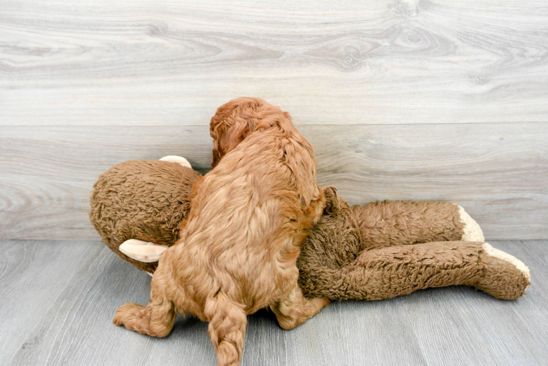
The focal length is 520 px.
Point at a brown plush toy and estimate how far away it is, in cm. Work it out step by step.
Position in the image: (331, 243)
Endpoints: (93, 203), (529, 274)
Apparent span = sqrt((529 - 93)^2 + (274 - 203)^2) = 442 px
Real span ≈ 56.0 cm
Depth = focal length * real span / apparent span = 520 * 56.0 / 442 = 65.9 cm
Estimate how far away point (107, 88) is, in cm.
71.9
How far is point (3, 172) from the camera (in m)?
0.774
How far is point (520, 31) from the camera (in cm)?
70.0
